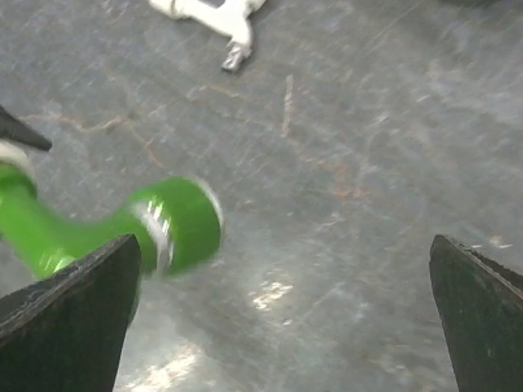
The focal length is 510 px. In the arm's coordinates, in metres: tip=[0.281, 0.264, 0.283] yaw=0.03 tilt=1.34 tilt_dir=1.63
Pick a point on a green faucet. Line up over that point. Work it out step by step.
Green faucet: pixel (84, 229)
Going straight down, the gripper lands at: (335, 364)
Offset right in the image ≈ -0.073 m
Offset up in the image ≈ 0.016 m
Image right, in the arm's axes = (cos(yaw), sin(yaw)) = (cos(0.03), sin(0.03)) = (1.000, 0.030)
Image up, in the arm's axes = (-sin(yaw), cos(yaw)) = (-0.030, 1.000)
Move = offset right × image right + offset up × image up = -0.073 × (1.000, 0.030) + 0.016 × (-0.030, 1.000) = (-0.073, 0.014) m
Target = tip + move = (0.281, 0.264) + (-0.073, 0.014) = (0.208, 0.278) m
Distance to move = √((-0.073)² + 0.014²) = 0.074 m
Already lined up (within 0.02 m)? 0.074 ≥ 0.02, so no
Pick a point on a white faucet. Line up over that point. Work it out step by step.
White faucet: pixel (224, 18)
Going straight down, the gripper lands at: (335, 364)
Offset right in the image ≈ -0.093 m
Offset up in the image ≈ 0.322 m
Image right, in the arm's axes = (cos(yaw), sin(yaw)) = (cos(0.03), sin(0.03)) = (1.000, 0.030)
Image up, in the arm's axes = (-sin(yaw), cos(yaw)) = (-0.030, 1.000)
Move = offset right × image right + offset up × image up = -0.093 × (1.000, 0.030) + 0.322 × (-0.030, 1.000) = (-0.103, 0.319) m
Target = tip + move = (0.281, 0.264) + (-0.103, 0.319) = (0.178, 0.583) m
Distance to move = √((-0.103)² + 0.319²) = 0.335 m
Already lined up (within 0.02 m)? 0.335 ≥ 0.02, so no
